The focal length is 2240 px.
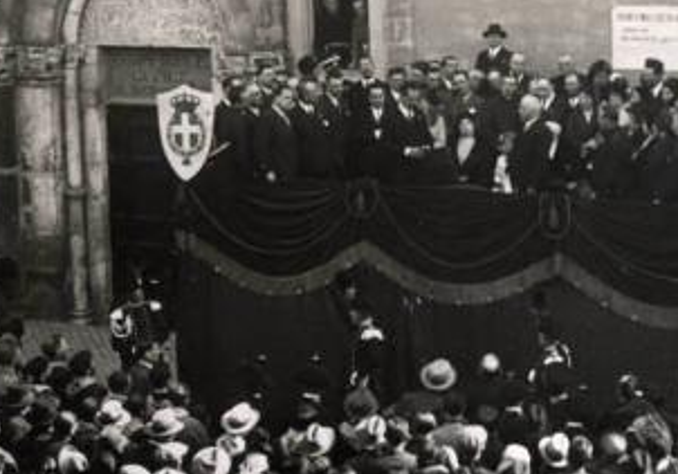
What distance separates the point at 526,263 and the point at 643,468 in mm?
2005

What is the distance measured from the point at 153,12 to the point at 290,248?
1968 millimetres

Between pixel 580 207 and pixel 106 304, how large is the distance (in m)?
3.48

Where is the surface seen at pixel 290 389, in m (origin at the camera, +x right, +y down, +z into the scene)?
(-0.33, 1.04, 15.30)

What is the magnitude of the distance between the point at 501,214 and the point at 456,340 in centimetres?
91

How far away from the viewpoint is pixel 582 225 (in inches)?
585

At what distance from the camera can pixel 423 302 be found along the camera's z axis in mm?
15159

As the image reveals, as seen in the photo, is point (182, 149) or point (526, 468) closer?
point (526, 468)

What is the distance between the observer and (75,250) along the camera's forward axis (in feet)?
52.6

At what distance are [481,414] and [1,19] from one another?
4686mm

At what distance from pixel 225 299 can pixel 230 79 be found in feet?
5.03

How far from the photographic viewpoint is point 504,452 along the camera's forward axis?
44.5 ft

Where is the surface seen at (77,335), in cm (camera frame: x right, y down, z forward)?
(-185, 70, 1597)

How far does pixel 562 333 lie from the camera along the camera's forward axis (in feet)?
48.4

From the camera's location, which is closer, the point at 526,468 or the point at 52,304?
the point at 526,468

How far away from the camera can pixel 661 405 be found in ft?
46.9

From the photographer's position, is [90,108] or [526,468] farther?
[90,108]

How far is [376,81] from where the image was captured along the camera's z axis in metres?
15.4

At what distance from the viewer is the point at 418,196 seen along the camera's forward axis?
15281mm

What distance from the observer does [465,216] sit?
1522 centimetres

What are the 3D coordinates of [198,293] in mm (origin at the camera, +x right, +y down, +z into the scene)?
(-983, 394, 15774)
